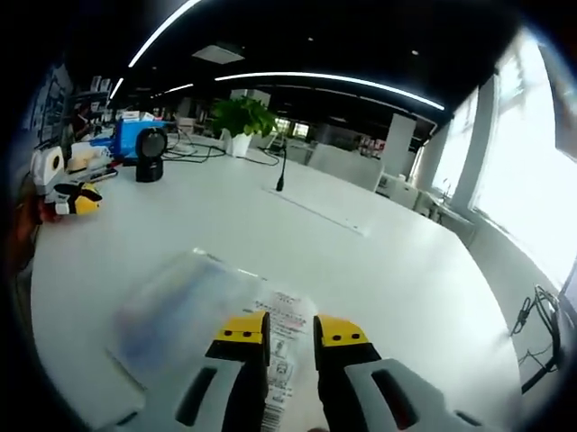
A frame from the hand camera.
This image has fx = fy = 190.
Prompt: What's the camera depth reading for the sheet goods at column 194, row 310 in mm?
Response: 134 millimetres

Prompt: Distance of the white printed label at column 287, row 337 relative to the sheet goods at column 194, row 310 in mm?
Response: 83 millimetres

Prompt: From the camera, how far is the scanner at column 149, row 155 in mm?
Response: 335 millimetres

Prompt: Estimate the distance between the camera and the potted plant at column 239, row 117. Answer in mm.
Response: 767 millimetres

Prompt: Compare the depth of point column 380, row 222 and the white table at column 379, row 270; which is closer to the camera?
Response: The white table at column 379, row 270

